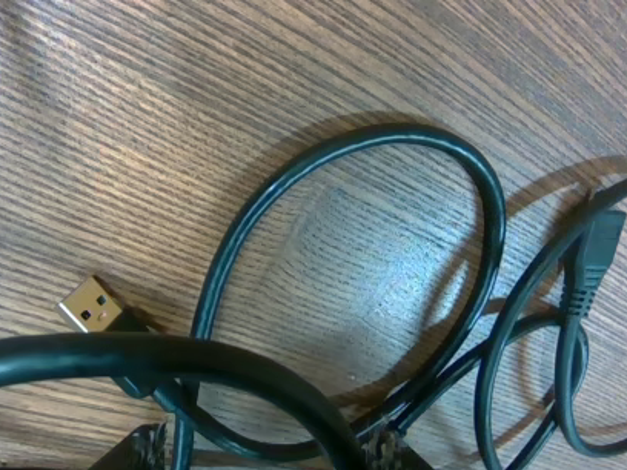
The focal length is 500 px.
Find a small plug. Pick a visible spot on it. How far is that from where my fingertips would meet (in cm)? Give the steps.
Where the fingertips would meet: at (268, 454), depth ~ 9.5 cm
Small plug: at (590, 254), depth ~ 17.0 cm
Ahead = object depth - fingertip depth = 17.0 - 9.5 = 7.5 cm
Right of the fingertips ~ 11.1 cm
Down from the fingertips ~ -4.2 cm
Straight-line distance = sqrt(ahead**2 + right**2 + down**2) = sqrt(7.5**2 + 11.1**2 + (-4.2)**2) = 14.0 cm
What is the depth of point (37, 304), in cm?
12.8
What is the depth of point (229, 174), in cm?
12.8
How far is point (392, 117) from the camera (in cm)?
13.4
